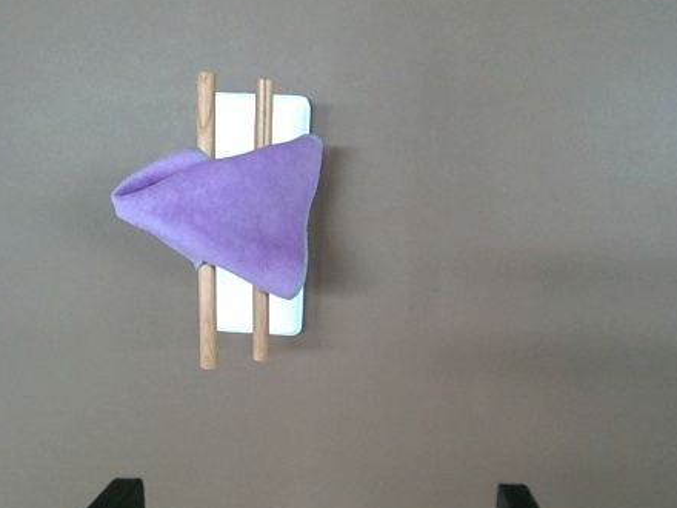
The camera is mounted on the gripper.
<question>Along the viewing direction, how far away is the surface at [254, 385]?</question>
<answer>635 millimeters</answer>
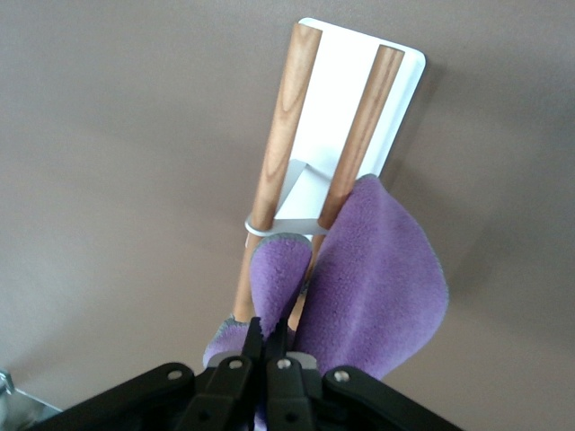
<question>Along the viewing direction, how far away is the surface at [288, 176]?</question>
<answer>312 millimeters</answer>
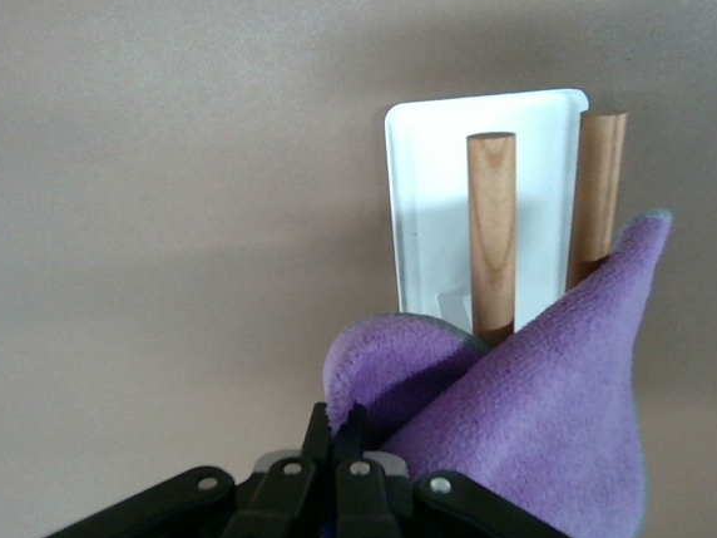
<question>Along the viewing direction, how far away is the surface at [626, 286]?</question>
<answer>173 millimeters</answer>
